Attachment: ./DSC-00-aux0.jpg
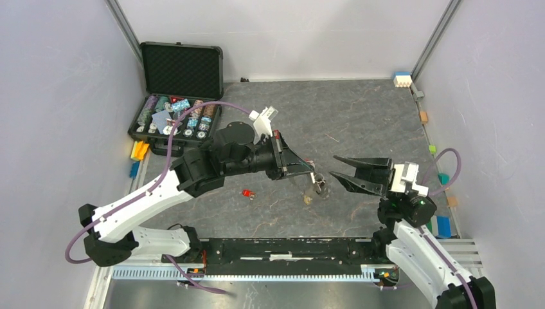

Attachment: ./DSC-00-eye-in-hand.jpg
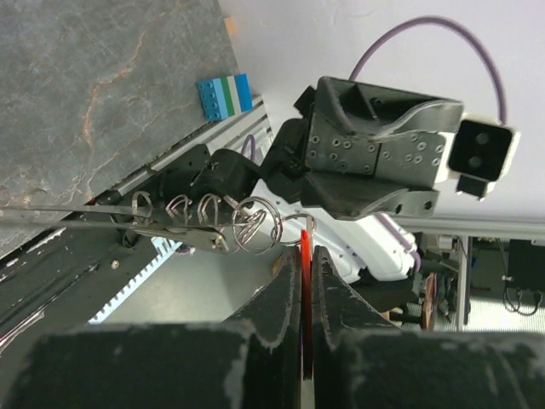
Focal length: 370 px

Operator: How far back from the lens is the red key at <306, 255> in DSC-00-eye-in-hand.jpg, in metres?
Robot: approx. 0.124m
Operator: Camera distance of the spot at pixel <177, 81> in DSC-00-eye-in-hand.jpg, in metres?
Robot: approx. 0.574m
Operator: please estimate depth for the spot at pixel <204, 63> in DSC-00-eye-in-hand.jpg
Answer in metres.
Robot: approx. 0.624m
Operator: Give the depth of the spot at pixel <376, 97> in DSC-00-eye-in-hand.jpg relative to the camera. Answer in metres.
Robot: approx. 0.227m
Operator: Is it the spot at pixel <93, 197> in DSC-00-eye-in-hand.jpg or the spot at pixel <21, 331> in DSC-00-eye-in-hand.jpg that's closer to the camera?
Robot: the spot at pixel <21, 331> in DSC-00-eye-in-hand.jpg
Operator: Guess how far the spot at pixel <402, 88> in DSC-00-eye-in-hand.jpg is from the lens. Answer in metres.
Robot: approx. 0.619m
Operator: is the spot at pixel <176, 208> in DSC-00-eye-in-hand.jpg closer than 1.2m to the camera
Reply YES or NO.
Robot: YES
